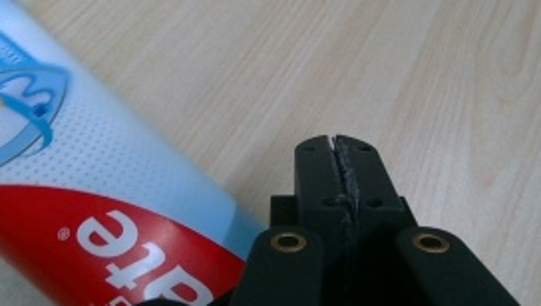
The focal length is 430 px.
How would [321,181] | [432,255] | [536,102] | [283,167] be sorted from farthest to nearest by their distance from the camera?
[536,102], [283,167], [321,181], [432,255]

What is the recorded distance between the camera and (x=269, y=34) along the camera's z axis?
0.15 meters

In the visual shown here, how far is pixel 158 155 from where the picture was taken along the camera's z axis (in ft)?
0.36

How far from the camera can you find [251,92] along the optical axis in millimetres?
140

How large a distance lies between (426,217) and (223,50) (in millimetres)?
85

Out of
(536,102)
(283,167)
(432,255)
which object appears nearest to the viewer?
(432,255)

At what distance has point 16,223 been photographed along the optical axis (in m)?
0.10

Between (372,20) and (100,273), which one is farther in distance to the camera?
(372,20)

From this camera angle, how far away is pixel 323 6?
161 mm

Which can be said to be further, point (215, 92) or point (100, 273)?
point (215, 92)

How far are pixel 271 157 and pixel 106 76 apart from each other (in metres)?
0.06

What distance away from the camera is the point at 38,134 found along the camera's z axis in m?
0.10

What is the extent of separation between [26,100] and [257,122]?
0.06m

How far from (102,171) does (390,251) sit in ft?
0.22

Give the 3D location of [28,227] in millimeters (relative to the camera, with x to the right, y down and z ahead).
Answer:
(-52, 16, 96)

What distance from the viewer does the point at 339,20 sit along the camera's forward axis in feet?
0.52

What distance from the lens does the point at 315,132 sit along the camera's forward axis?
13.8 cm

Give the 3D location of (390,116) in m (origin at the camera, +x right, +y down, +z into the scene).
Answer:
(0.041, -0.013, 0.146)

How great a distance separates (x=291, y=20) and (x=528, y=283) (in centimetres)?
11.7

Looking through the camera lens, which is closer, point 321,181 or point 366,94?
point 321,181

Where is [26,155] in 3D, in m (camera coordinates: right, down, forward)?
(-0.055, 0.001, 0.099)

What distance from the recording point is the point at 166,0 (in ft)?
0.49

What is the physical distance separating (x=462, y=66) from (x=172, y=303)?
5.64 inches
